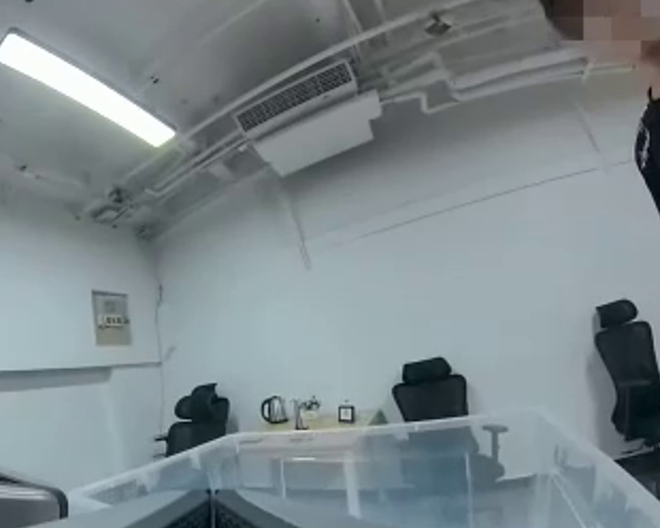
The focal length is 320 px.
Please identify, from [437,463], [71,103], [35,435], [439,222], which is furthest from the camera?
[439,222]

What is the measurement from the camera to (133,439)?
2296 mm

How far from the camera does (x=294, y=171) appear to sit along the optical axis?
3157mm

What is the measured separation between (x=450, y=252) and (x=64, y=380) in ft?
10.636

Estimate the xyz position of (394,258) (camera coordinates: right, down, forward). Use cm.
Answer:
(52.4, -4.7, 273.0)

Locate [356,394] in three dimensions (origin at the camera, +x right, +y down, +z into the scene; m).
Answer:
(0.253, 1.037, 2.533)

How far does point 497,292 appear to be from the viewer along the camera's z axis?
2.458 meters

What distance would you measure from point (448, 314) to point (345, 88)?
5.769 ft

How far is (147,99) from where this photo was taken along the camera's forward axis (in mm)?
2189

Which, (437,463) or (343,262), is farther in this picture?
(343,262)

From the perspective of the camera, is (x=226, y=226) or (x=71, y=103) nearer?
(x=71, y=103)

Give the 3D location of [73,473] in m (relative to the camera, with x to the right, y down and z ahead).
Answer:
(-1.891, 1.609, 1.595)

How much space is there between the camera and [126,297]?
9.145 ft

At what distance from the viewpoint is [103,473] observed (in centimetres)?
185.3

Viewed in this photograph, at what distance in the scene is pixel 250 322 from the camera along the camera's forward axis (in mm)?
2907

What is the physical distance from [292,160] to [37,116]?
2.055 meters

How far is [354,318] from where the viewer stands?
269.5 cm

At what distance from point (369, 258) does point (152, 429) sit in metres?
2.642

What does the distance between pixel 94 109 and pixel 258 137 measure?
1202mm

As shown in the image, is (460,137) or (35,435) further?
(460,137)

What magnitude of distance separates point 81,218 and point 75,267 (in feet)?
1.792

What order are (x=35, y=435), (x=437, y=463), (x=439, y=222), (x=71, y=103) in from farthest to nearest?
1. (x=439, y=222)
2. (x=71, y=103)
3. (x=35, y=435)
4. (x=437, y=463)

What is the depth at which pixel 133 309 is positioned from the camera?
2.823 meters
